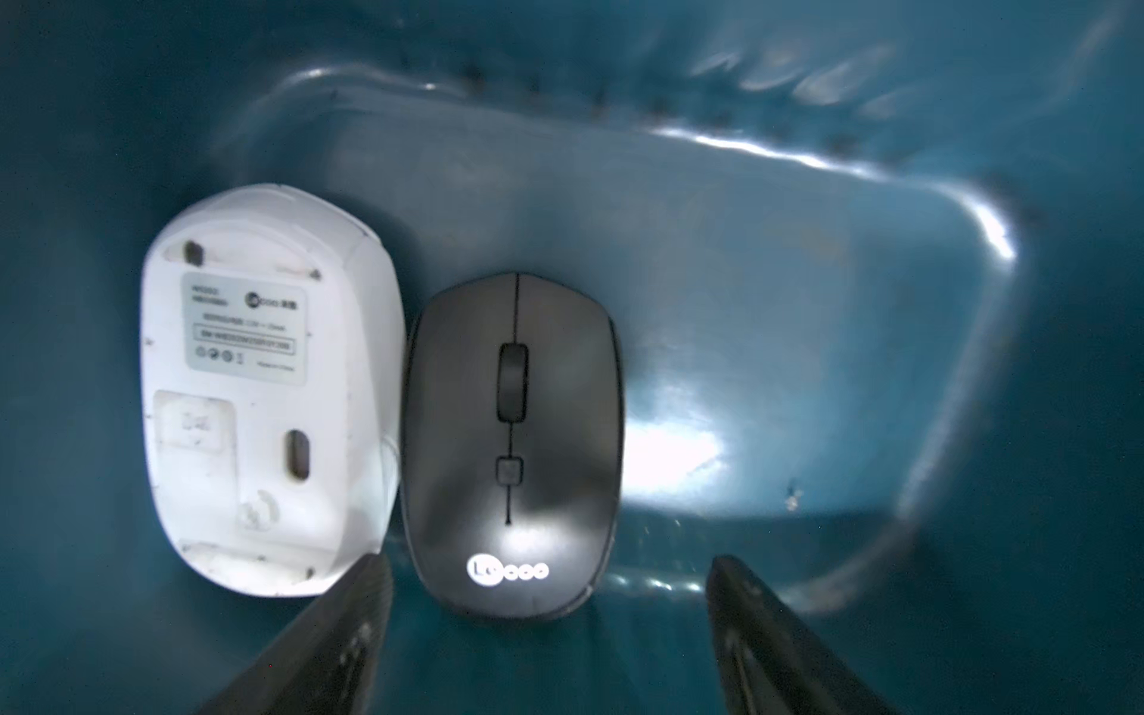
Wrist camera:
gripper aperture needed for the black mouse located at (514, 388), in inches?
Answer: I'd estimate 2.0in.
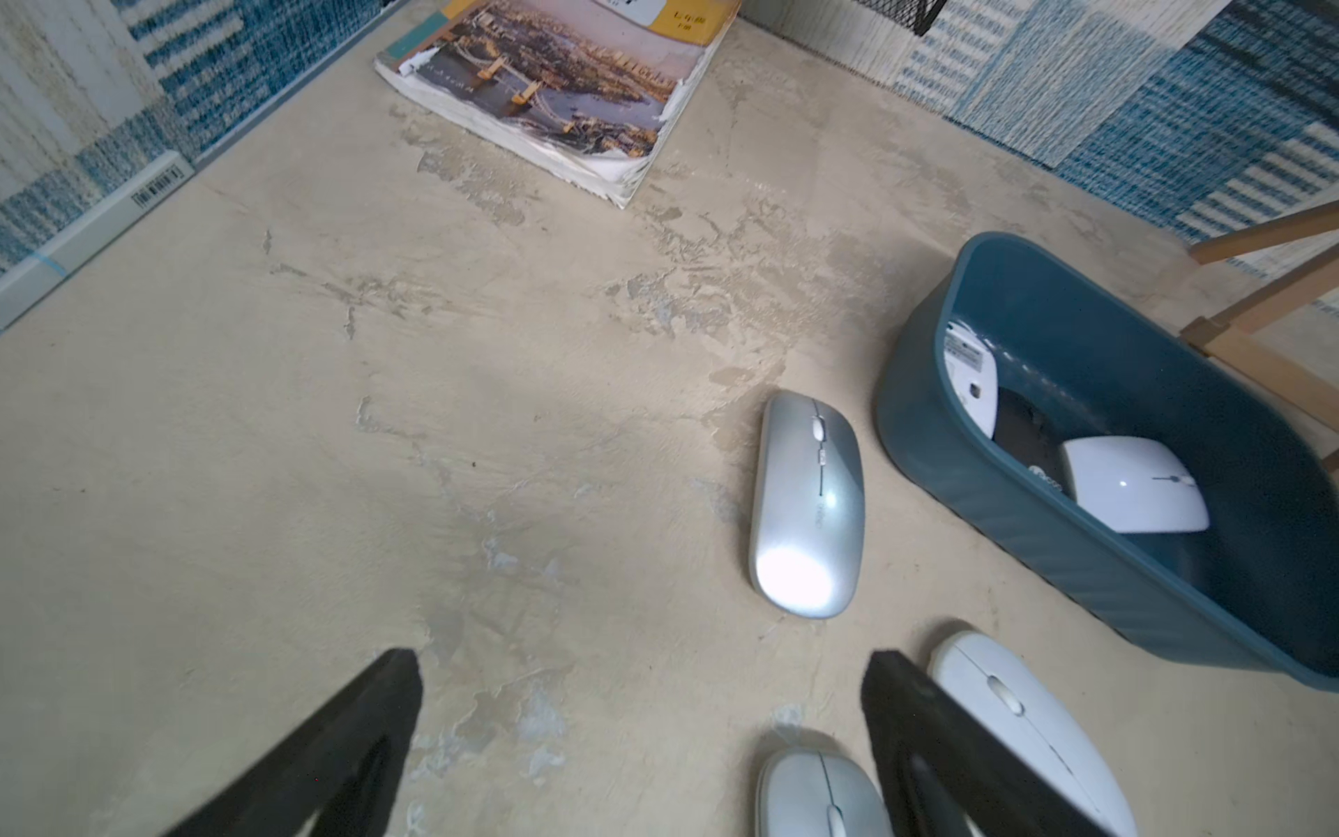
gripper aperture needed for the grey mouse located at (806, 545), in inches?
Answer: I'd estimate 2.2in.
